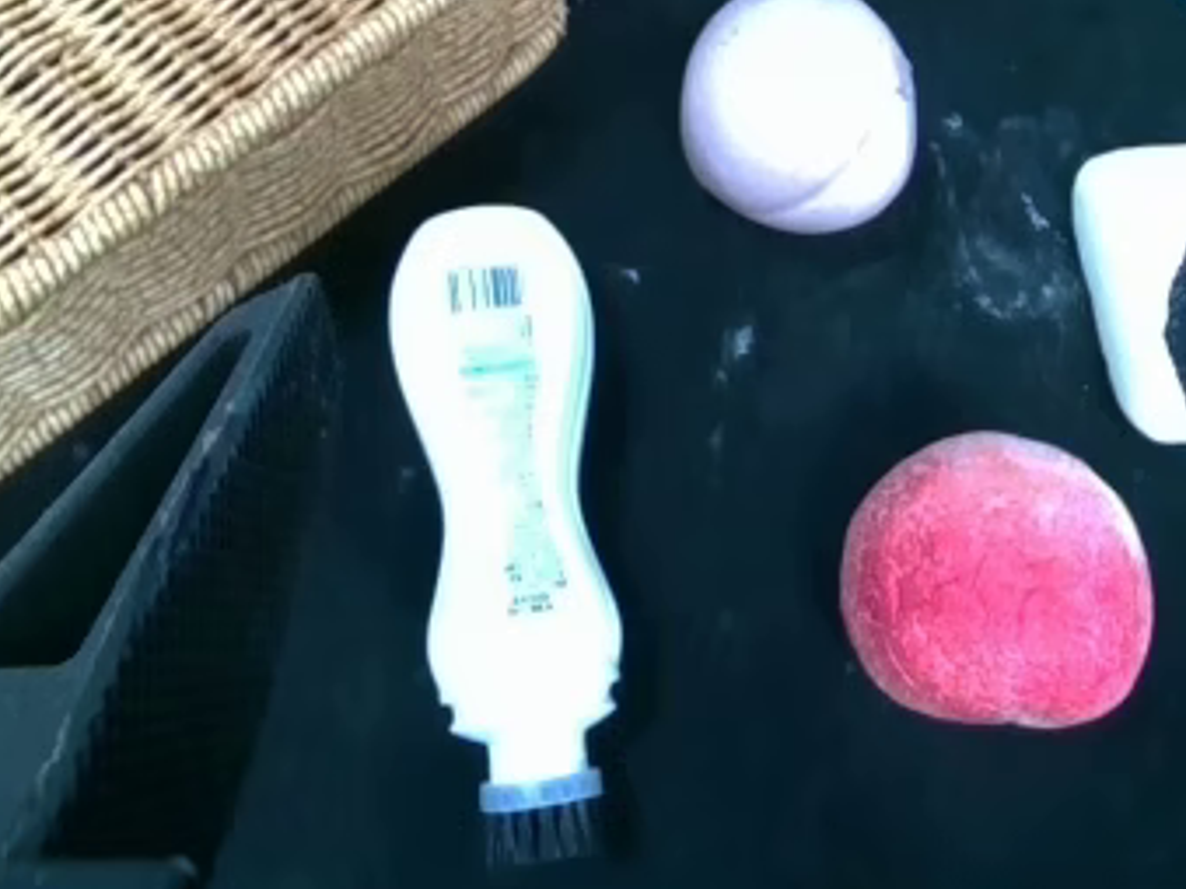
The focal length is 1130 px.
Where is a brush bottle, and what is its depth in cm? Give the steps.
Position in the image: (502, 498)
Endpoints: (480, 207), (534, 810)
Apparent size = √((534 − 480)² + (810 − 207)²) = 605 px
True size ≈ 13.6 cm
Distance = focal length × true size ÷ apparent size = 1130 × 13.6 ÷ 605 = 25.4 cm
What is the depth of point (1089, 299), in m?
0.332
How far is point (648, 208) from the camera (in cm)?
32.0
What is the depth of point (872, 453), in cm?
30.5
